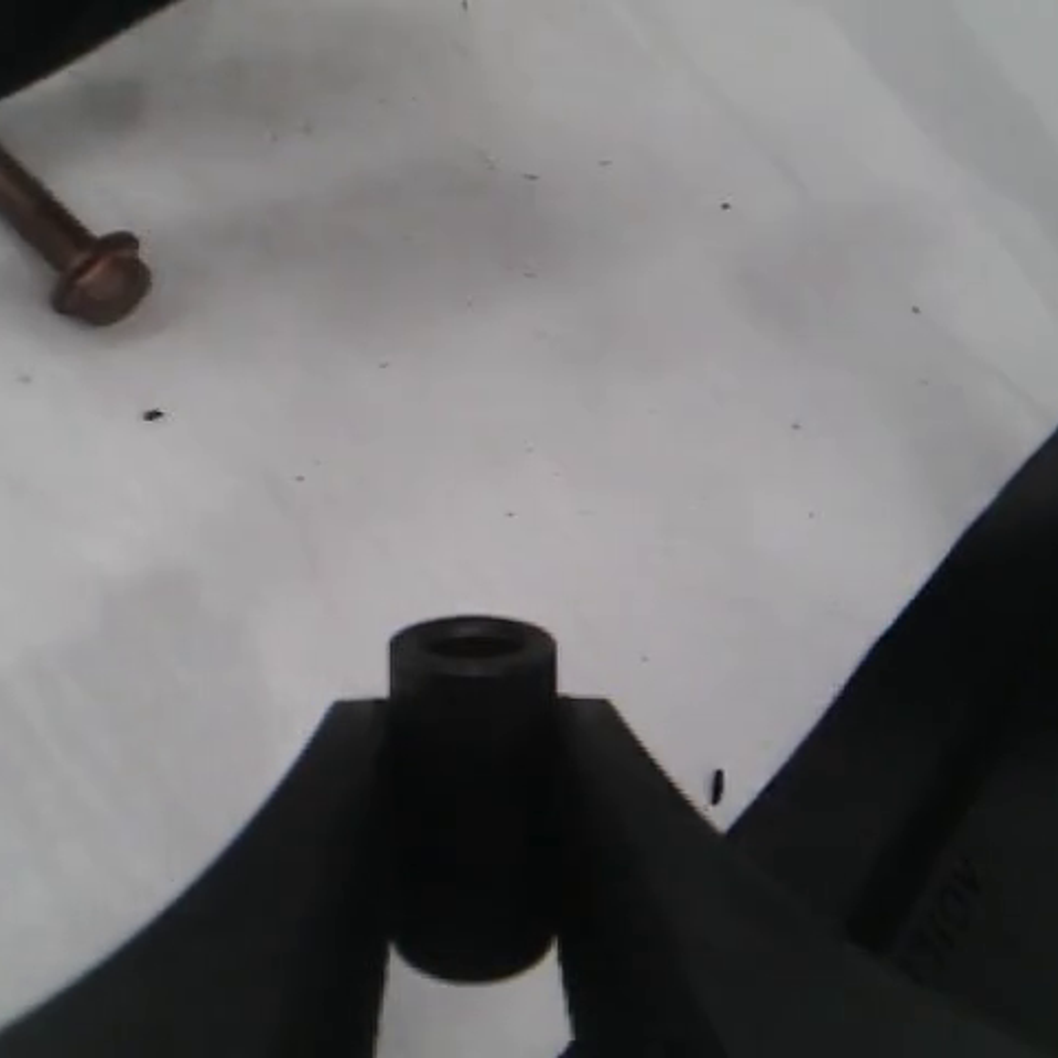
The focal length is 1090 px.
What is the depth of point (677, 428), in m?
0.287
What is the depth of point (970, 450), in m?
0.359
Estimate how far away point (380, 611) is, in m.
0.214
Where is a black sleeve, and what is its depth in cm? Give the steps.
Pixel: (474, 840)
Endpoints: (466, 984), (471, 618)
Apparent span = sqrt((471 - 466)^2 + (984 - 618)^2) = 366 px
Physical span ≈ 3.6 cm
Distance from the camera = focal length * physical span / apparent span = 1090 * 3.6 / 366 = 10.7 cm
